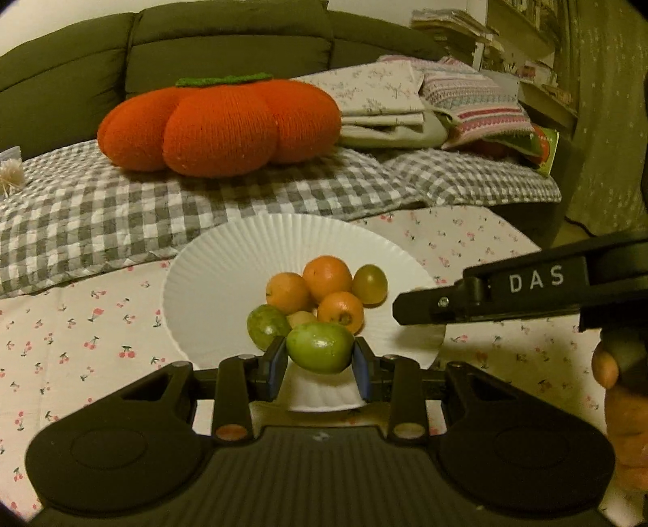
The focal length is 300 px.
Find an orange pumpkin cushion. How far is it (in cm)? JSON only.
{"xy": [226, 130], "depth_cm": 28.0}
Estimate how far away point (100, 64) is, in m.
0.49
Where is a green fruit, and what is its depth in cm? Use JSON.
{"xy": [318, 346], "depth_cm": 13.9}
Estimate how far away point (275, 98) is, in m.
0.32
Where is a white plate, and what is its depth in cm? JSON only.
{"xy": [217, 279], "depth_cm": 23.7}
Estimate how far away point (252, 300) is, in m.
0.24
